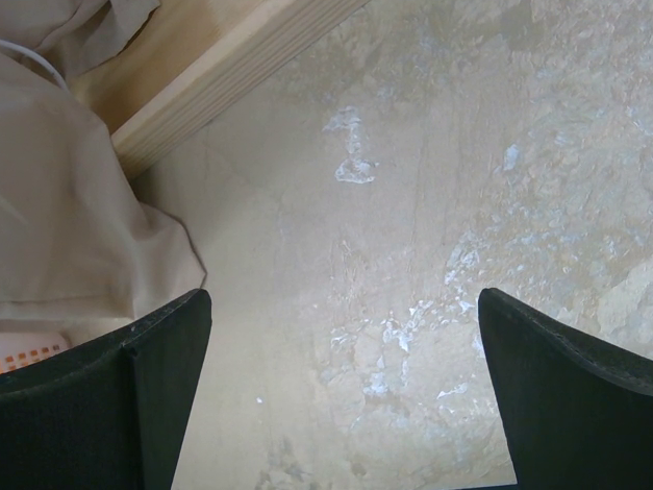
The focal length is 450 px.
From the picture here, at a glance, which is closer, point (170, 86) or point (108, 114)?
point (170, 86)

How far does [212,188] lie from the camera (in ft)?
1.367

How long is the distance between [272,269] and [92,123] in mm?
198

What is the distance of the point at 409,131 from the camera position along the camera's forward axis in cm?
31.3

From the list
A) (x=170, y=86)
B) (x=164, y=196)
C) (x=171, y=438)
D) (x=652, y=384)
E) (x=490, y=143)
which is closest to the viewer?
(x=652, y=384)

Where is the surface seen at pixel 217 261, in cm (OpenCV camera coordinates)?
(-10.1, 1.5, 42.4)

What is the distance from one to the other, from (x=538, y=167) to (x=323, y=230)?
0.163m

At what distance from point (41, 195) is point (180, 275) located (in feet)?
0.434

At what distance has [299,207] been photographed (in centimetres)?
36.9

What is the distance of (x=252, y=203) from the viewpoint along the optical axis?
39.5cm

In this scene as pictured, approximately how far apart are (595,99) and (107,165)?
0.373m

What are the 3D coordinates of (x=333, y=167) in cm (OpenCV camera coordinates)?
(0.6, -5.9, 34.8)

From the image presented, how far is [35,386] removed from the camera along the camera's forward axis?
2.85 inches

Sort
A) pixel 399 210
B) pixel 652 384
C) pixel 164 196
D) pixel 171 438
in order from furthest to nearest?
pixel 164 196 > pixel 399 210 > pixel 171 438 > pixel 652 384

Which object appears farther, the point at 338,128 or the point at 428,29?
the point at 338,128

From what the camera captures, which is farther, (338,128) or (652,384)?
(338,128)

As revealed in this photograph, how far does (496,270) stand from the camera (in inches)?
11.48

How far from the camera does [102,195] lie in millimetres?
398

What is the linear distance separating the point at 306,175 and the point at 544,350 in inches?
11.18

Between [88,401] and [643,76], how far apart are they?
29.4 centimetres

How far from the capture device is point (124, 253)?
16.44 inches

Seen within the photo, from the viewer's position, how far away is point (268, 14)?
0.303 metres

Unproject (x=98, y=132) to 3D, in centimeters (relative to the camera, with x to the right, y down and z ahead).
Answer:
(-19.6, -9.6, 39.8)
